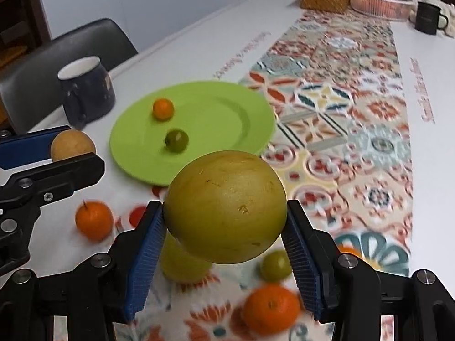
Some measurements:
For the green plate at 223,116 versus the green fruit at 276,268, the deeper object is the green plate.
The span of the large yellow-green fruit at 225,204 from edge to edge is 0.05 m.
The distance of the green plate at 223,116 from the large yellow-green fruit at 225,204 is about 0.30 m.
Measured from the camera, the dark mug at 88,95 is 0.40 m away.
